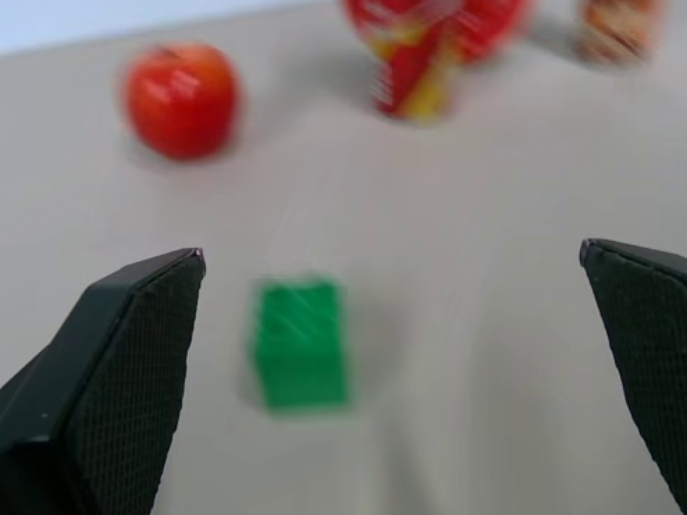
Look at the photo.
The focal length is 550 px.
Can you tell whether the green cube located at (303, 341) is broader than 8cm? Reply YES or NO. NO
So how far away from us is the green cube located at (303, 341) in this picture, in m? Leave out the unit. 0.184
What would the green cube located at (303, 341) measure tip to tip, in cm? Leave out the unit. 4.9
